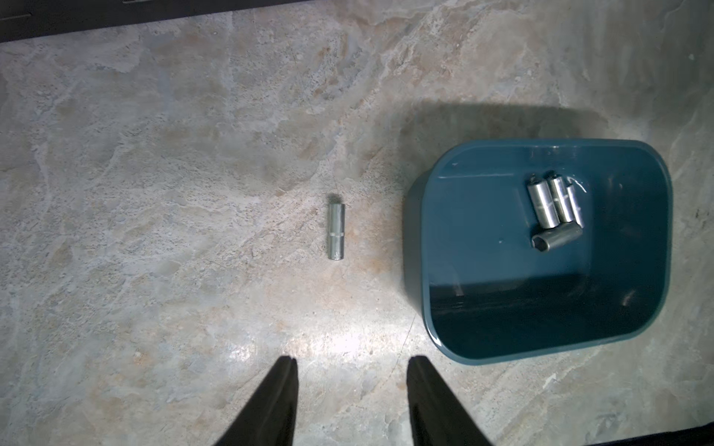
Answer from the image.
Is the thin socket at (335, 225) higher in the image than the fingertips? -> Yes.
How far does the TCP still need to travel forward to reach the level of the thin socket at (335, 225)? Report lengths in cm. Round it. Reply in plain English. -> Estimated 14 centimeters.
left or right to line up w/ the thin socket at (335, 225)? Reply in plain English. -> Pretty sure it's left.
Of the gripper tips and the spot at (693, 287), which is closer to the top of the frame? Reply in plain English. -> The spot at (693, 287) is closer to the top edge than the gripper tips.
